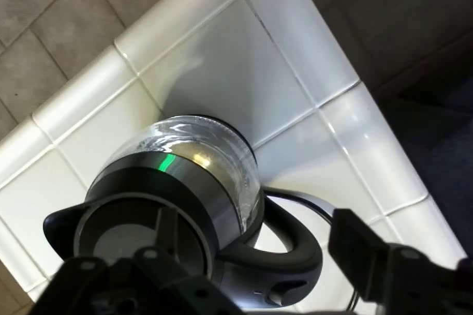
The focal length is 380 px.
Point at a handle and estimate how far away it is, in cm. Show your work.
Position in the image: (268, 278)
Edge pixels: (237, 239), (309, 291)
Size in the image = sqrt((309 - 237)**2 + (291 - 239)**2) = 89 px
Actual size ~ 6.6 cm
Depth = focal length * actual size / size in the image = 380 * 6.6 / 89 = 28.2 cm
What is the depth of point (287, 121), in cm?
44.8
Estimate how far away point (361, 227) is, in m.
0.14
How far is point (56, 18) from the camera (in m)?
1.43
